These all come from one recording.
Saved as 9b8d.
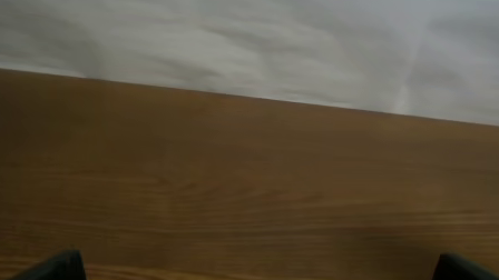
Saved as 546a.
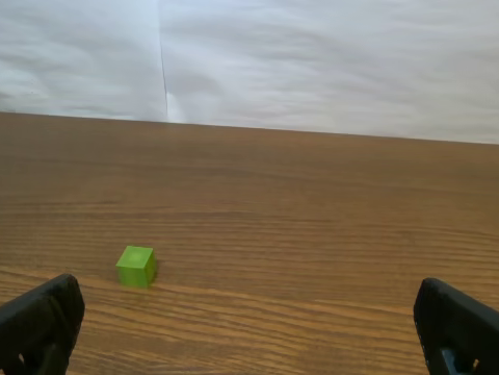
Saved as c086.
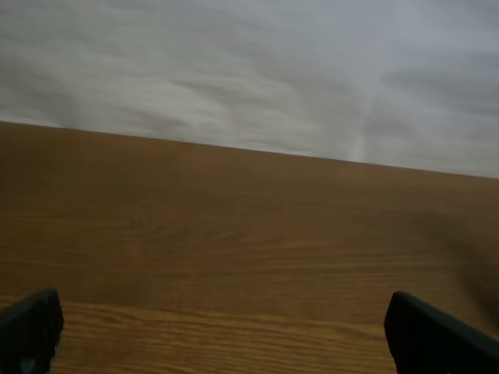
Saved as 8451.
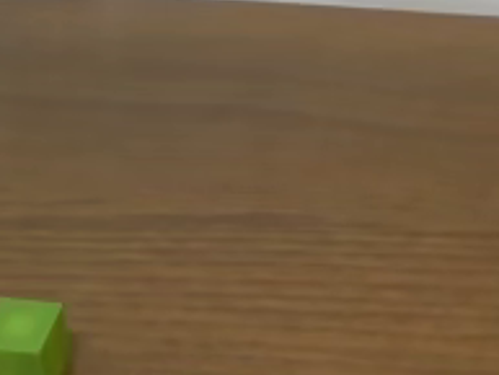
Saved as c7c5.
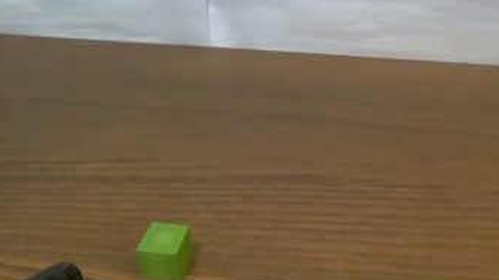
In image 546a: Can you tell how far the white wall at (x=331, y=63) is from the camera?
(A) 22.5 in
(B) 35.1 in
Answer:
A
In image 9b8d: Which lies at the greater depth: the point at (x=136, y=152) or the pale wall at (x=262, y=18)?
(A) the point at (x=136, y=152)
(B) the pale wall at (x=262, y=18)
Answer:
B
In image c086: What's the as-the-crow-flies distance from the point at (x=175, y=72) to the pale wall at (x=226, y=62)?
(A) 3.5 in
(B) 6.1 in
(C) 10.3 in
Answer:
A
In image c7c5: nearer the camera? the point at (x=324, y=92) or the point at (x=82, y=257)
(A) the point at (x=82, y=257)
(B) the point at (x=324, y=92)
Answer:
A
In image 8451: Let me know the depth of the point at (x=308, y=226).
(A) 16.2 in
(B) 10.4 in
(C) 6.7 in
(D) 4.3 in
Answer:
A
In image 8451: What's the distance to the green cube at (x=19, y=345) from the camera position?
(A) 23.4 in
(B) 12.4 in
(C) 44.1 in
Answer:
B
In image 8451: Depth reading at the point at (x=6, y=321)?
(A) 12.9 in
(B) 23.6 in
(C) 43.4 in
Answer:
A
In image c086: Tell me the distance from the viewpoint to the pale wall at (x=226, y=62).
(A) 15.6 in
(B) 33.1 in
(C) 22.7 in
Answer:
C
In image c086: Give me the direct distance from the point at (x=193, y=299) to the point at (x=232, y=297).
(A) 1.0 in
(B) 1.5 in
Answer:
B
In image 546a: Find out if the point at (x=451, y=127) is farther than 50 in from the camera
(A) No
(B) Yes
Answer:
A
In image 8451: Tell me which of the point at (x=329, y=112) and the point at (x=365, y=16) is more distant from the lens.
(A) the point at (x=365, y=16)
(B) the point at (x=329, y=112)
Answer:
A
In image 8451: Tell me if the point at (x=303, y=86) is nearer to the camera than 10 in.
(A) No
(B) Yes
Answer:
A
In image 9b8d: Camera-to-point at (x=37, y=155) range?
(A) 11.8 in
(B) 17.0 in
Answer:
B
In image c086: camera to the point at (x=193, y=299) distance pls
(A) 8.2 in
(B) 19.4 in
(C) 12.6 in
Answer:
C
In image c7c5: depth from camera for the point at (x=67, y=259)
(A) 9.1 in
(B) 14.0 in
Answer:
B
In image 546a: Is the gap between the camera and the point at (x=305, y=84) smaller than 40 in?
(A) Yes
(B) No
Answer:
A
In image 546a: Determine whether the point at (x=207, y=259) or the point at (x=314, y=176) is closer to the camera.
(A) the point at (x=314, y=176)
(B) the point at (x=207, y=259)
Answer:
B
